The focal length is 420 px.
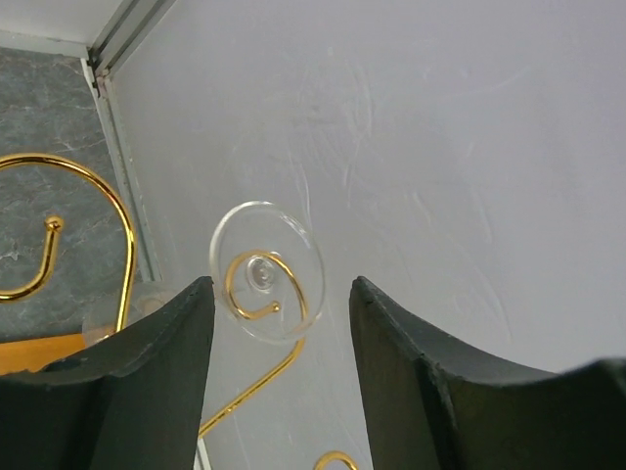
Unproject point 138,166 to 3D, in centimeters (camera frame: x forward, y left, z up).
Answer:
(52.4, 22.2, 8.6)

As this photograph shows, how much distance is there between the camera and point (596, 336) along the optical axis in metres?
0.253

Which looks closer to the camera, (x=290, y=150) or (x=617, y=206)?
(x=617, y=206)

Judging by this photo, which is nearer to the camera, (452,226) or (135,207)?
(452,226)

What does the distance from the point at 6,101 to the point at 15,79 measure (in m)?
0.029

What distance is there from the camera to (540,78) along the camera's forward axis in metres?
0.252

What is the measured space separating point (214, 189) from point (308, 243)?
138mm

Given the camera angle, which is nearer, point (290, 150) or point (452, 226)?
point (452, 226)

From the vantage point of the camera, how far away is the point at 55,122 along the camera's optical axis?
1.503ft

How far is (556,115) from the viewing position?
250mm

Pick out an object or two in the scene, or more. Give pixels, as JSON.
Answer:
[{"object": "wine glass", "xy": [267, 271]}]

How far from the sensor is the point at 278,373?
0.435 metres

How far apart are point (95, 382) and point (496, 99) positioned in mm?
276

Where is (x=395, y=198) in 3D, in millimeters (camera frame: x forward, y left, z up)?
(322, -61, 28)

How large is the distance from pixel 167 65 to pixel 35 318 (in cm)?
30.7

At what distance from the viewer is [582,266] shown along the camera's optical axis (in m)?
0.253

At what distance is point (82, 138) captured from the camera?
18.82 inches

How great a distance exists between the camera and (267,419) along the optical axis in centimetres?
45.7
